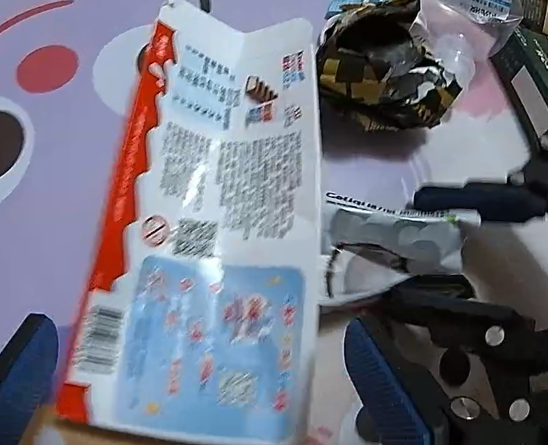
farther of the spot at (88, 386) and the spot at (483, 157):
the spot at (483, 157)
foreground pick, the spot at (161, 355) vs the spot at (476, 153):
the spot at (161, 355)
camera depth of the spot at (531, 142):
9in
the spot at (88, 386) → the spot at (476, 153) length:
8in
